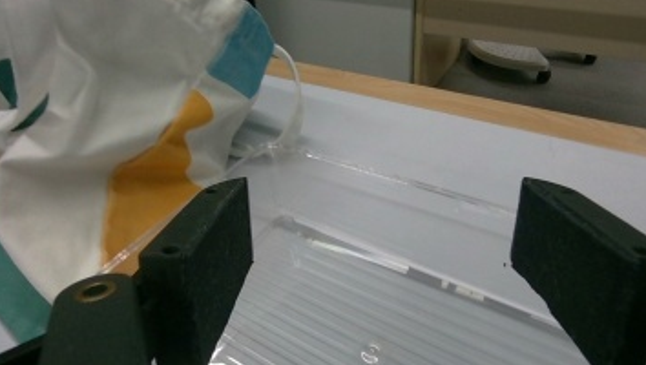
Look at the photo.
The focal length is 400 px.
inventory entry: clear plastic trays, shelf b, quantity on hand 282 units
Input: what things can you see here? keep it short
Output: a patterned fabric bag, a clear plastic tray, a table and black gripper fingers
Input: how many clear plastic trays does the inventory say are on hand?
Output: 282 units
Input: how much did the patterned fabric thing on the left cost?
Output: there's no way to tell its price from the photo.
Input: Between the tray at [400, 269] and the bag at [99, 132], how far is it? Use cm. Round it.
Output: approx. 23 cm
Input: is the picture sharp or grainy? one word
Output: grainy
